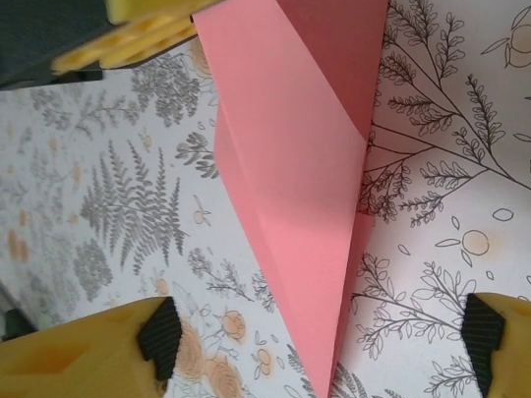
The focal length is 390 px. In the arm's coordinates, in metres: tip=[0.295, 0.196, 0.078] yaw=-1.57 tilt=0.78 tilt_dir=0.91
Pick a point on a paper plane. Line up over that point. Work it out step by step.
Paper plane: at (296, 157)
Going straight down, the gripper lands at: (428, 259)
Offset right in the image ~ -0.031 m
Offset up in the image ~ 0.039 m
Image right, in the arm's axes = (cos(yaw), sin(yaw)) = (cos(-1.57), sin(-1.57)) = (0.001, -1.000)
Image up, in the arm's axes = (-sin(yaw), cos(yaw)) = (1.000, 0.001)
Move = offset right * image right + offset up * image up = -0.031 * (0.001, -1.000) + 0.039 * (1.000, 0.001) = (0.039, 0.031) m
New position = tip + move = (0.295, 0.196) + (0.039, 0.031) = (0.334, 0.227) m
Distance to move = sqrt(0.039**2 + 0.031**2) = 0.050 m
Lined up before moving (within 0.02 m)? 0.050 >= 0.02, so no
